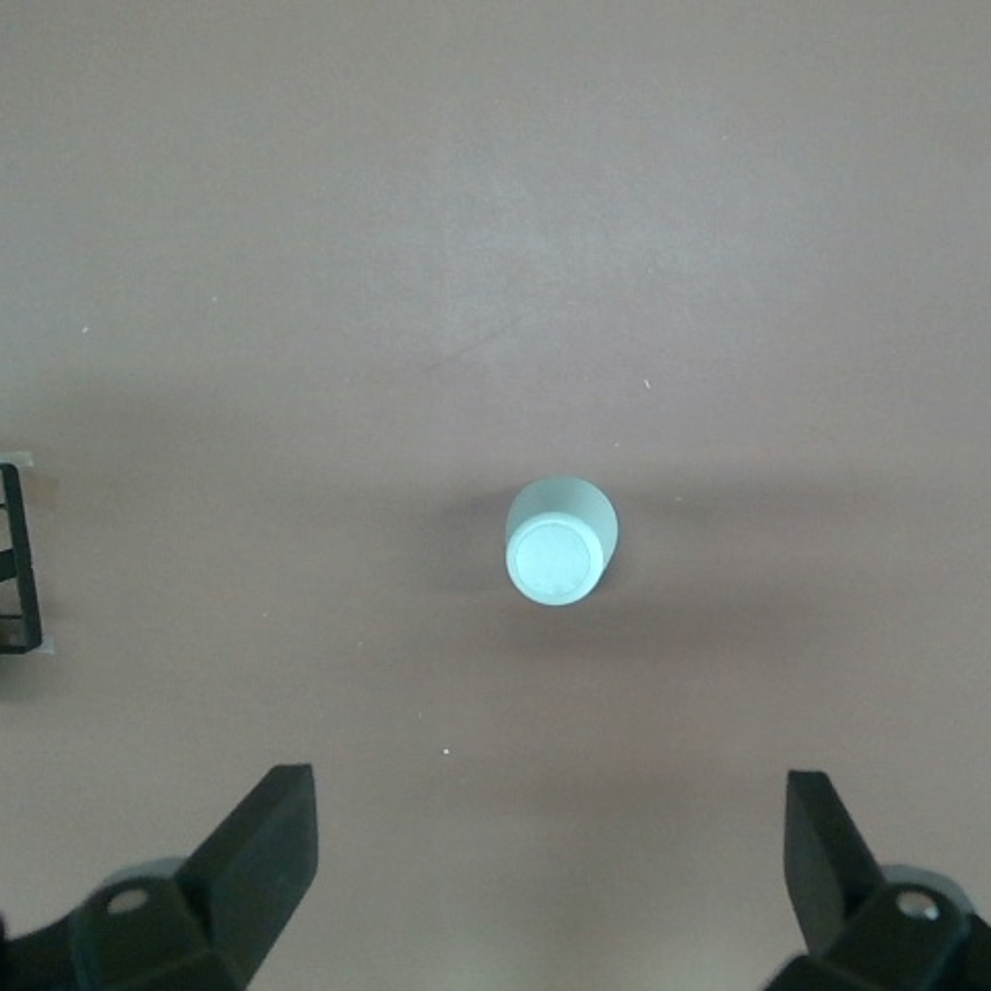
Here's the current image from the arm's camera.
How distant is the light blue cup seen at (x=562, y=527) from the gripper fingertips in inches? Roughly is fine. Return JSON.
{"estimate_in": 12}
